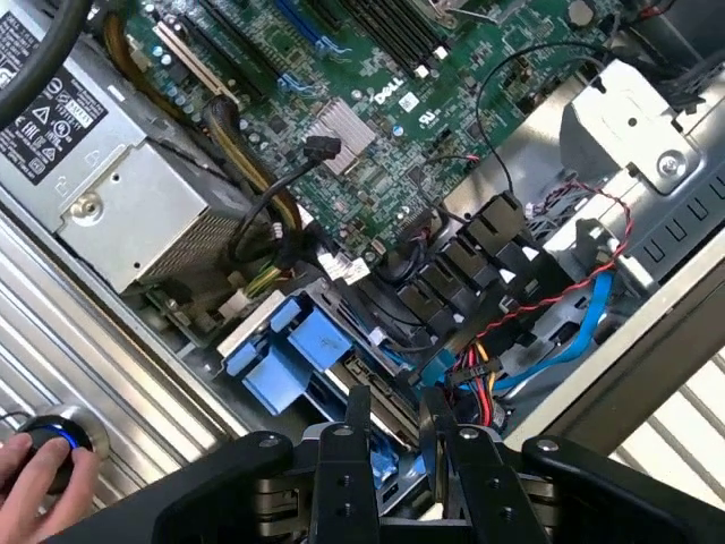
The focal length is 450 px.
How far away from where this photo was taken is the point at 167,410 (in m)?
0.396

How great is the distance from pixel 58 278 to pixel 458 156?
1.172 ft

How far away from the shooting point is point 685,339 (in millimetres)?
217

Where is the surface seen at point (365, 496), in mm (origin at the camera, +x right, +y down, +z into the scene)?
(1, 40, 81)

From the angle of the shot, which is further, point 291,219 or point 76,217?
point 291,219

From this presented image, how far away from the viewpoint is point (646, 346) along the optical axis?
0.218 meters

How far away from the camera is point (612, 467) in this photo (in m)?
0.094

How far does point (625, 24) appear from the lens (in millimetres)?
333

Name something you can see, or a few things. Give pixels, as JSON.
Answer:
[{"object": "disk", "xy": [296, 354]}]

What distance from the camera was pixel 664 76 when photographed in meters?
0.361

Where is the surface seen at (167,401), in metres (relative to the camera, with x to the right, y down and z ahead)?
(-0.174, 0.111, 0.395)

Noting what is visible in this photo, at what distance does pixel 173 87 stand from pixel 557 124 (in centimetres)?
31.4

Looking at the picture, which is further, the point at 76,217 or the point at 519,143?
the point at 519,143

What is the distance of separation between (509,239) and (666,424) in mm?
264

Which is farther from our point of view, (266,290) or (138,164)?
(266,290)

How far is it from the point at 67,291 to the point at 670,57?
545 millimetres

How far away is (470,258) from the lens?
291 millimetres

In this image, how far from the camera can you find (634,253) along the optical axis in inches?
11.16
